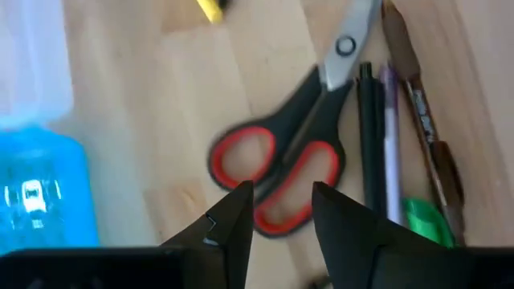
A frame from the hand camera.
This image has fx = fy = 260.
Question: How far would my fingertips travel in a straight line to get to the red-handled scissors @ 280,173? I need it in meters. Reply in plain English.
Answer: From the fingertips, the distance to the red-handled scissors @ 280,173 comes to 0.046 meters.

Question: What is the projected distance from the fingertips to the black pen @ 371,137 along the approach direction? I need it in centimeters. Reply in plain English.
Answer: Ignoring sideways offset, the black pen @ 371,137 is ahead of the fingertips along the gripper's pointing direction by 3.9 centimeters.

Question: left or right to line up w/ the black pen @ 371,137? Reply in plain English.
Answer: Relative to my fingers, the black pen @ 371,137 is on my right.

